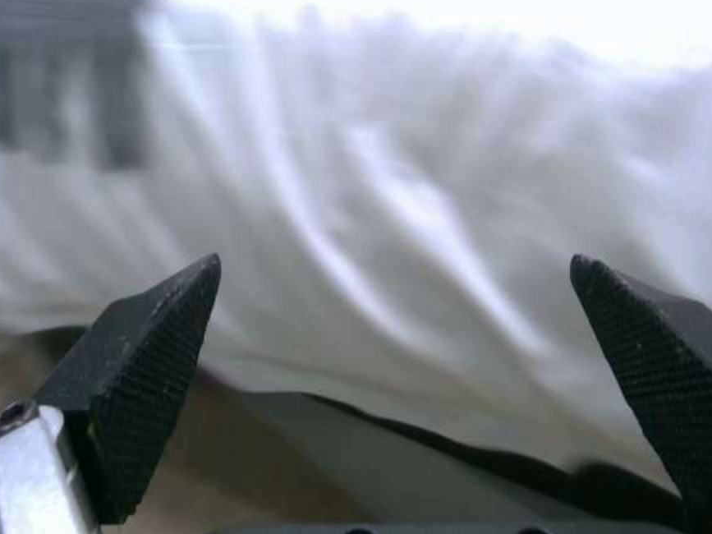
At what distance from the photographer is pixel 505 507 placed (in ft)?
1.442

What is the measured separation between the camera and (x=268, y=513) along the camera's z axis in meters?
0.590

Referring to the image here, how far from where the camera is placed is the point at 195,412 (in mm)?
684

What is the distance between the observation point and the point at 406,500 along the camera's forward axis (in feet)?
1.773
